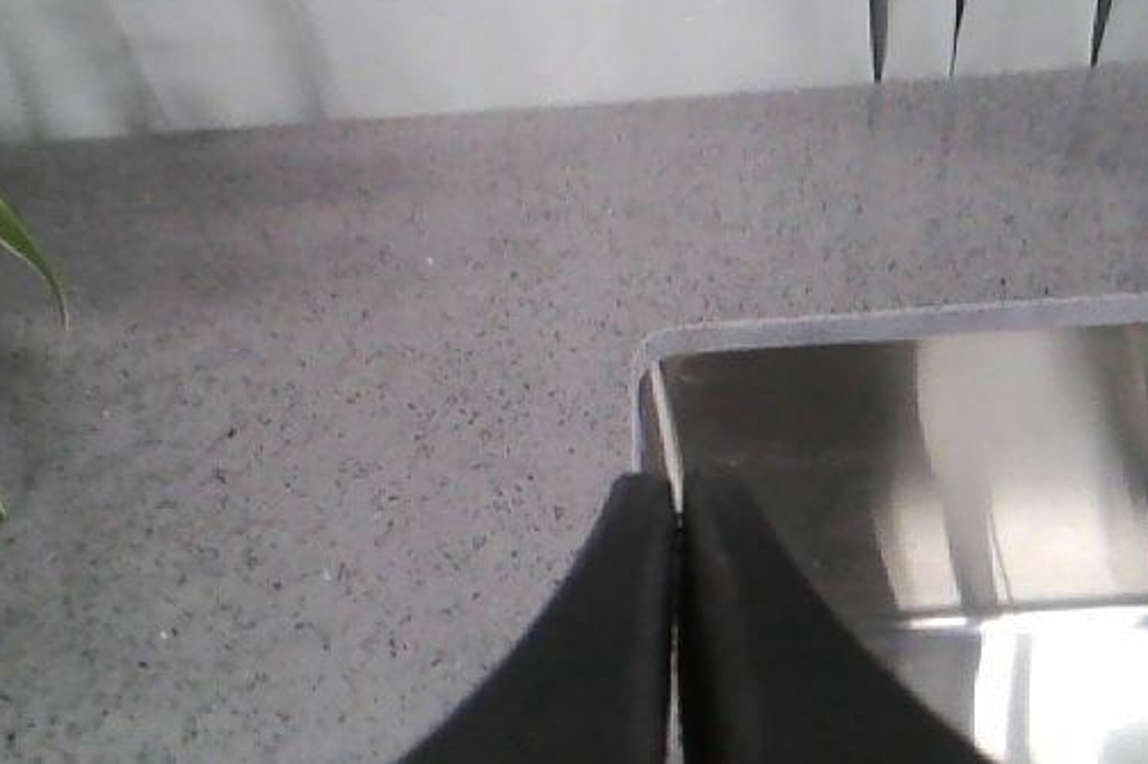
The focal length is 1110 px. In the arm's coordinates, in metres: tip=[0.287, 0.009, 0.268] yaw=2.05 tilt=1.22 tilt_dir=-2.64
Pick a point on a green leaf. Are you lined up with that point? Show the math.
Green leaf: pixel (14, 242)
Where the gripper would land if lowered vertically: below the image
Gap right in the image ≈ -0.221 m
Gap up in the image ≈ 0.217 m
Image right, in the arm's axes = (cos(yaw), sin(yaw)) = (cos(2.05), sin(2.05)) = (-0.461, 0.887)
Image up, in the arm's axes = (-sin(yaw), cos(yaw)) = (-0.887, -0.461)
Move = gap right · image right + gap up · image up = -0.221 · (-0.461, 0.887) + 0.217 · (-0.887, -0.461) = (-0.091, -0.296) m
Goal = tip + move = (0.287, 0.009) + (-0.091, -0.296) = (0.196, -0.287) m
Distance to move = √((-0.091)² + (-0.296)²) = 0.310 m
Lined up (within 0.02 m)? 0.310 ≥ 0.02, so no
